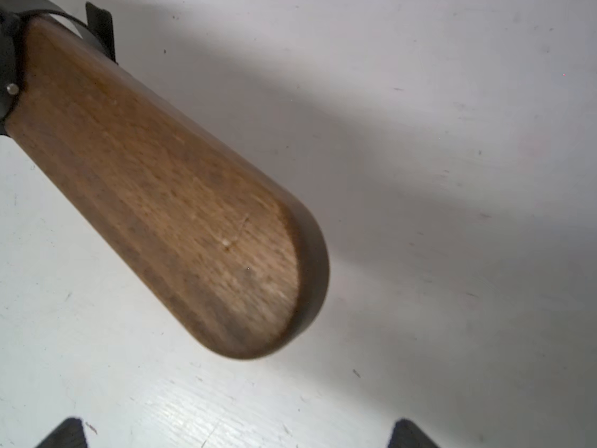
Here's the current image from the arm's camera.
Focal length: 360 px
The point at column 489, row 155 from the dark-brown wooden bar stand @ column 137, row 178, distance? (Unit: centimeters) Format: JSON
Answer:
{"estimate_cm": 14.5}
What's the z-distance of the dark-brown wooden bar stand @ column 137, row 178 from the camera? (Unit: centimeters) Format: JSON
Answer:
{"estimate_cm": 10.9}
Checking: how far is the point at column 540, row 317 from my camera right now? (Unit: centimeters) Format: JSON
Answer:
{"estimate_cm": 15.7}
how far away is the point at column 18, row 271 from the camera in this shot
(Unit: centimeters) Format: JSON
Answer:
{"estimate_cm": 21.6}
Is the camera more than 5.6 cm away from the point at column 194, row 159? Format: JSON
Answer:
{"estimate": true}
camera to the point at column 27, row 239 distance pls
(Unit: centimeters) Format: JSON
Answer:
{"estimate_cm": 21.9}
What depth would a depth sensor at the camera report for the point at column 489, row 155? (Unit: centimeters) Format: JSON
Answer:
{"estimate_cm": 17.2}
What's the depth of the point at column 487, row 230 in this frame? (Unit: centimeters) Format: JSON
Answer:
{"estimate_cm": 16.6}
